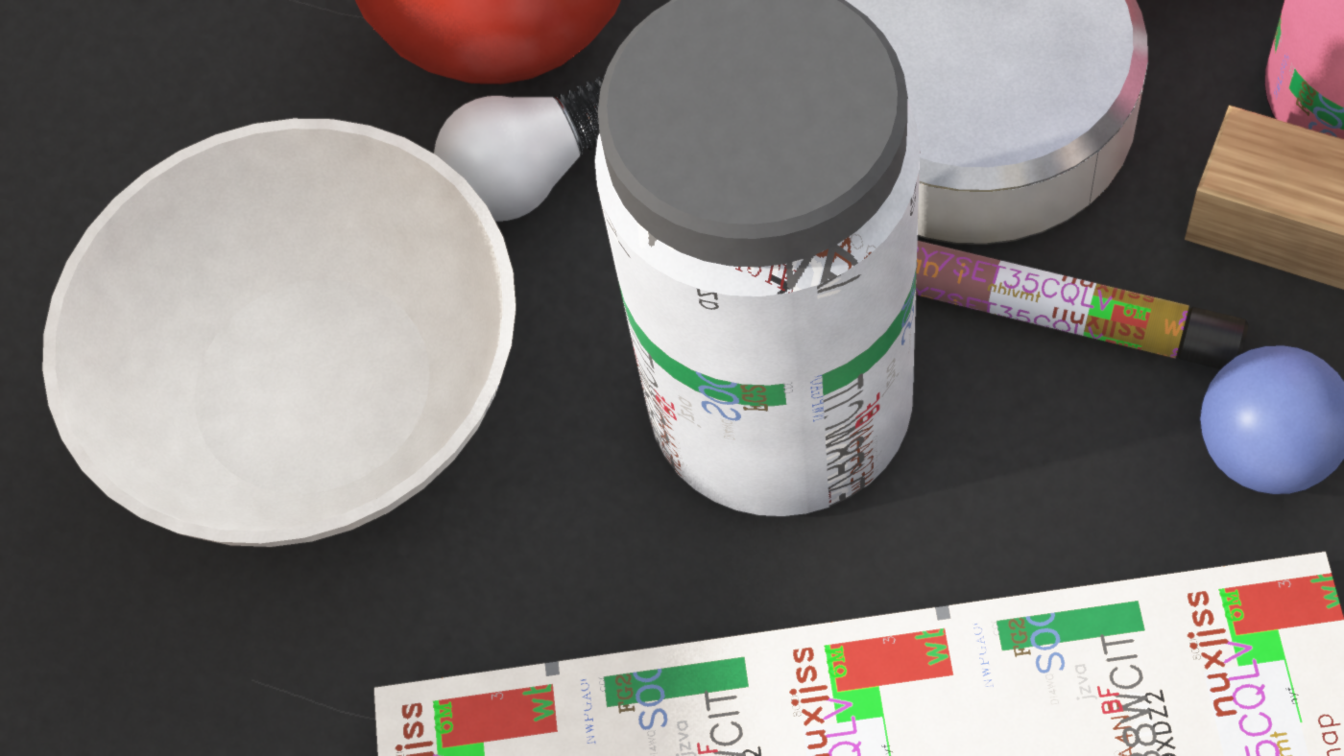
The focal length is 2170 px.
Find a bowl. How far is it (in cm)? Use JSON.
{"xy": [279, 332], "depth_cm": 56.1}
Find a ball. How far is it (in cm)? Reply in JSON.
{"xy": [1275, 419], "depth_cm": 49.5}
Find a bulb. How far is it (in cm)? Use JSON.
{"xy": [518, 145], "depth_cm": 55.0}
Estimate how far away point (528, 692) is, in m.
0.505
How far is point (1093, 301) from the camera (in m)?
0.534
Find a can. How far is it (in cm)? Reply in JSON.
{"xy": [1015, 107], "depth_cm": 53.6}
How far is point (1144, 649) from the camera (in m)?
0.496
